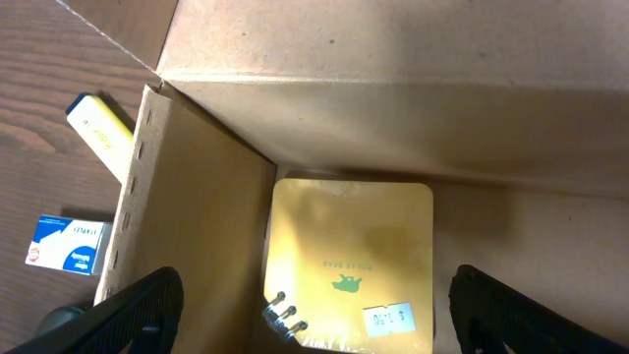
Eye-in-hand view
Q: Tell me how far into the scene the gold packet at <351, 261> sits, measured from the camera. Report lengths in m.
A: 0.156
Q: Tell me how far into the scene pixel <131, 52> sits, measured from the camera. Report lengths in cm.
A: 8.7
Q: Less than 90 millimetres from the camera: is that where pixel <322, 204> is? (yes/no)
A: no
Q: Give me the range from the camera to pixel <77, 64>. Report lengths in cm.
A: 24.4
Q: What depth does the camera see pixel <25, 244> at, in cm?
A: 21.9
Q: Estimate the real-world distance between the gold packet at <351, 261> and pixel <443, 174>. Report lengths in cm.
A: 6.1
